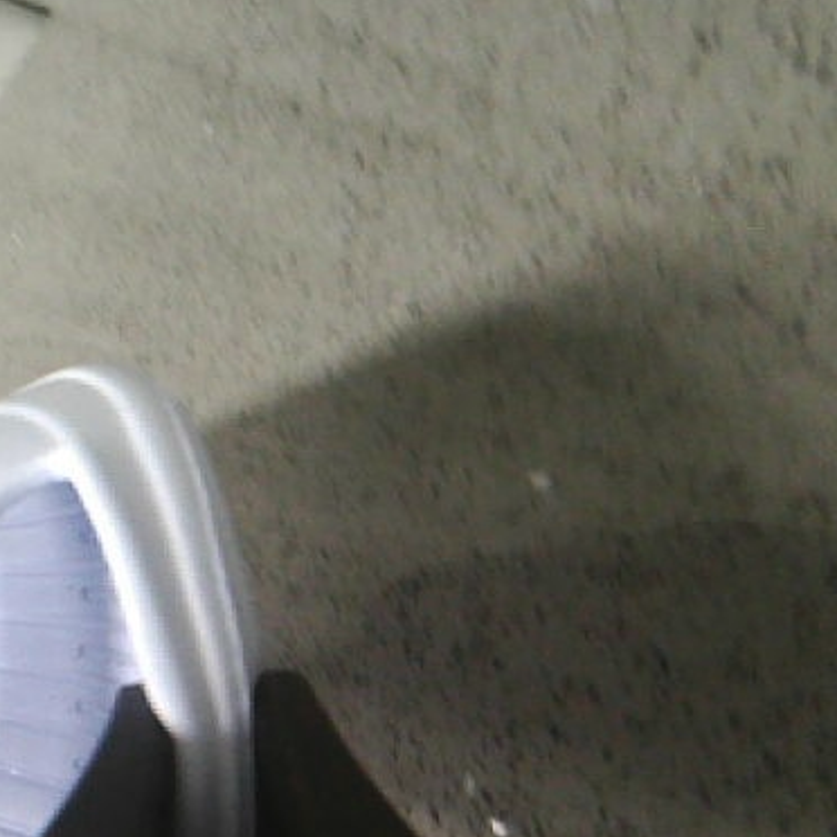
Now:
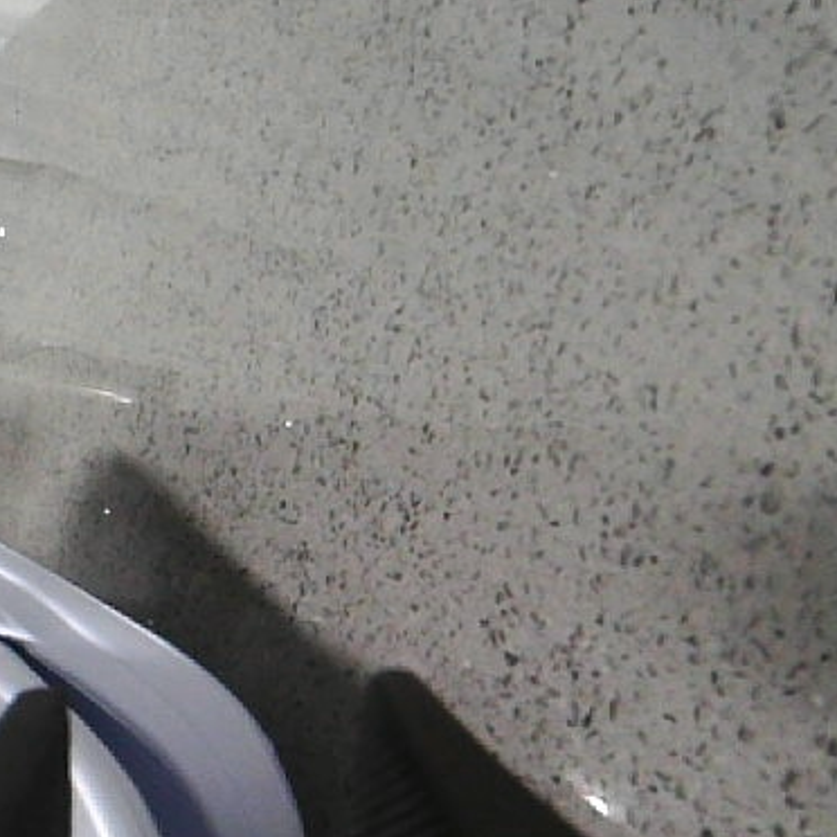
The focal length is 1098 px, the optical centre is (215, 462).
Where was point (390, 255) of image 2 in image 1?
[150, 257]
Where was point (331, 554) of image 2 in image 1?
hidden
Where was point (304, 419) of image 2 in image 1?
hidden
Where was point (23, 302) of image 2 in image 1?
out of view
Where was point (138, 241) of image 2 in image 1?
out of view
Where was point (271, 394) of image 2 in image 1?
hidden
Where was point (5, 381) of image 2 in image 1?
out of view
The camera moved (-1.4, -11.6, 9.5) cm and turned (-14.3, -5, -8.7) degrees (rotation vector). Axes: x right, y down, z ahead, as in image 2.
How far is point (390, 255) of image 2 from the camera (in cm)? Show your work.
Same point in image 1: (150, 257)
Lens distortion: small
With the camera's turn undone = (150, 257) rotated by (14.3, 5, 8.7) degrees = (301, -47)
Shift in y = -47 - 255 = -302 px
Pixels from centre = -47 - 462 = -509 px
Depth = (focal length × move down - pixels from centre × move ahead) / shift = (1098 × (-11.6) - (-509) × 9.5) / (-302) = (-12736.8 - (-4835.5)) / (-302) = -7901.3 / (-302) = 26.2 cm
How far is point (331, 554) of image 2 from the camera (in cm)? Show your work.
Same point in image 1: hidden, so can't triangulate
Estimated depth ≈ 26.2 cm
